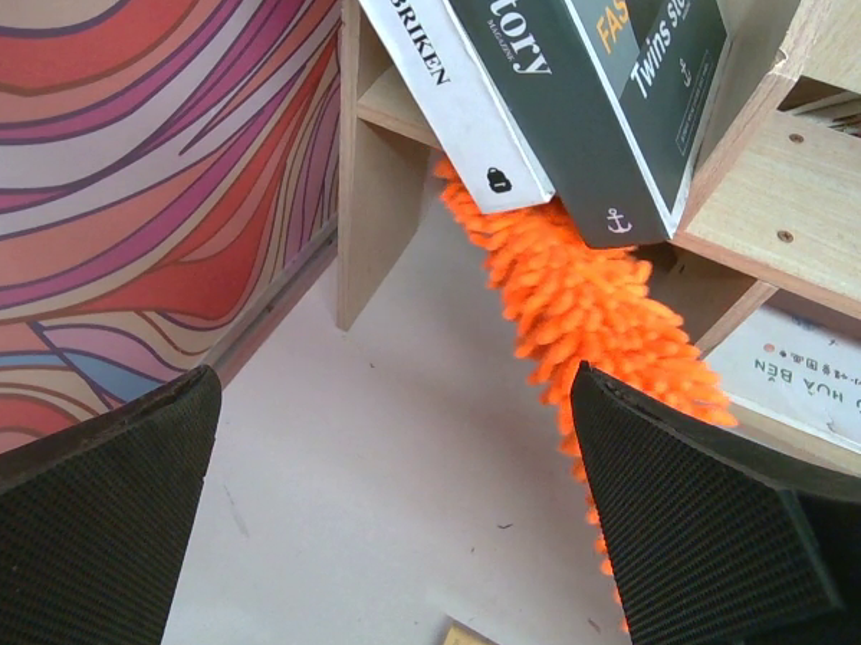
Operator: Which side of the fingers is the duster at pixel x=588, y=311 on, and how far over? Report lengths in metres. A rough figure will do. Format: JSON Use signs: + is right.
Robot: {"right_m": 0.09}
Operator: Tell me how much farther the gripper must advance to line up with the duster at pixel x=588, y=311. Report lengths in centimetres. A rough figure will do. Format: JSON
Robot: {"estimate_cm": 9}
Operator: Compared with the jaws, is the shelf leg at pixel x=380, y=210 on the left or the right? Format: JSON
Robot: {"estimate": "left"}
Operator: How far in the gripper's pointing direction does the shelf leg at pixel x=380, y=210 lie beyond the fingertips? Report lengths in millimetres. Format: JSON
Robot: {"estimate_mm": 271}
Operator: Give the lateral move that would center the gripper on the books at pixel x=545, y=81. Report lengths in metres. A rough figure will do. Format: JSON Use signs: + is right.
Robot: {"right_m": 0.06}
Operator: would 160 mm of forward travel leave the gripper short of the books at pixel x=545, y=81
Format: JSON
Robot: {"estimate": false}
